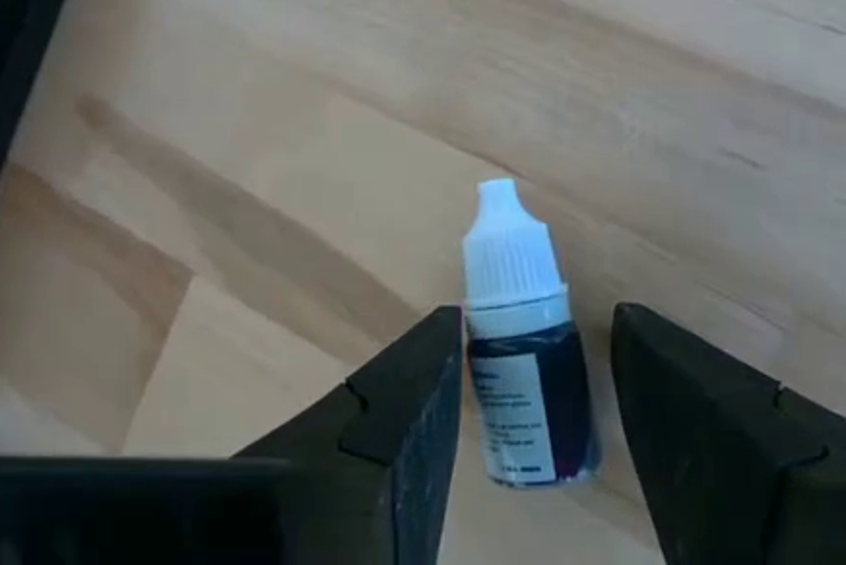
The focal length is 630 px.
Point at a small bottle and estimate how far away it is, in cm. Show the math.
Position in the image: (526, 360)
Opposite edges: (498, 181), (546, 486)
Size in the image = sqrt((546 - 498)**2 + (486 - 181)**2) = 309 px
Physical size ~ 5.0 cm
Depth = focal length * physical size / size in the image = 630 * 5.0 / 309 = 10.2 cm
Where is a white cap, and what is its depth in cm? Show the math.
Position in the image: (509, 253)
Opposite edges: (465, 247), (549, 237)
Size in the image = sqrt((549 - 465)**2 + (247 - 237)**2) = 85 px
Physical size ~ 1.4 cm
Depth = focal length * physical size / size in the image = 630 * 1.4 / 85 = 10.4 cm
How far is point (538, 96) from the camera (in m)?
0.11
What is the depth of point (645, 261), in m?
0.10
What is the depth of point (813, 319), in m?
0.10
